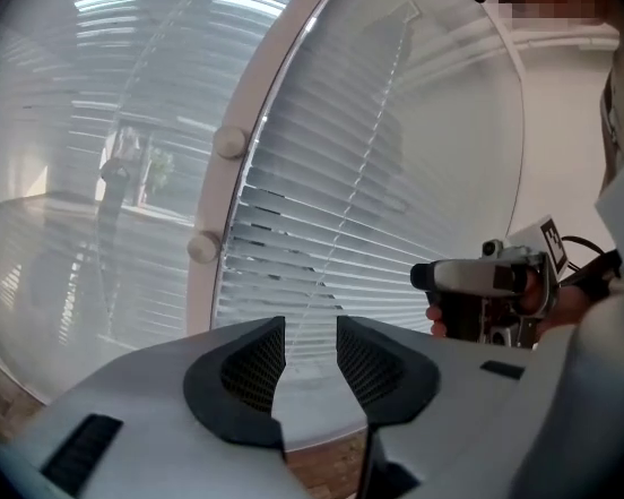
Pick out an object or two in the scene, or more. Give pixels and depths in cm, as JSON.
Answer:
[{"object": "white post", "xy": [231, 143], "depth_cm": 12.0}]

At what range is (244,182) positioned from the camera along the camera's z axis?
6.75 inches

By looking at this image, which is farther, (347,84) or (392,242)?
(392,242)

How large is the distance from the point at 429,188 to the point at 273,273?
30.0 centimetres

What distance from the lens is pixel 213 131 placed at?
120mm

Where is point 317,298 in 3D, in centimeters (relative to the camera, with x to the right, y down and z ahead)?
(0.8, 7.6, 26.3)

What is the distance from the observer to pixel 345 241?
243mm

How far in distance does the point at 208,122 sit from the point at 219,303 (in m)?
0.211

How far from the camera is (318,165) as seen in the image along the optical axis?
192mm

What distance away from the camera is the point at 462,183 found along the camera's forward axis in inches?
11.38

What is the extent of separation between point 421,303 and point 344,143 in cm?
40.9

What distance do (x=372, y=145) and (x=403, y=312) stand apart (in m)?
0.365

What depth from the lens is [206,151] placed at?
4.96 inches

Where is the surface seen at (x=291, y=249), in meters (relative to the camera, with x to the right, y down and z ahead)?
(-0.027, 0.000, 0.219)

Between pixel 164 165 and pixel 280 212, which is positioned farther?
pixel 280 212

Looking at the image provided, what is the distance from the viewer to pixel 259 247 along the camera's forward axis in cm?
20.3

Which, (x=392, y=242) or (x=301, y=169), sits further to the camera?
(x=392, y=242)

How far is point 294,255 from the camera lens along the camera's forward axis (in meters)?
0.223
